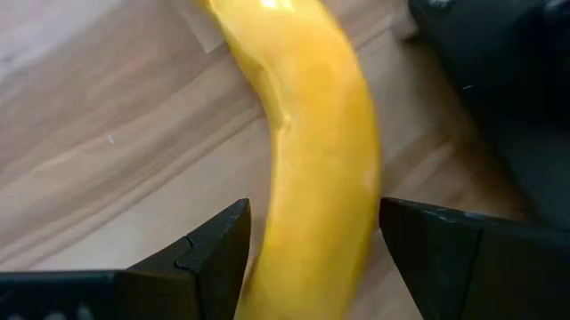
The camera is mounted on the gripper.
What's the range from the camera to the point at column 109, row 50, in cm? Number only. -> 11.2
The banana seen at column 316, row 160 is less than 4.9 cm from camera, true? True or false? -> false
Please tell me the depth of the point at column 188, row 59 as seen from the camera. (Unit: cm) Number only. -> 11.5
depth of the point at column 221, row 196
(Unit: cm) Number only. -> 11.9
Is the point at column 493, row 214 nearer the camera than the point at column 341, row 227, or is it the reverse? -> point at column 341, row 227
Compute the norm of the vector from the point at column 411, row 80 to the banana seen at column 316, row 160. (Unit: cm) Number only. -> 6.1
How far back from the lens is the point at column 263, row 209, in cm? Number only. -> 12.0
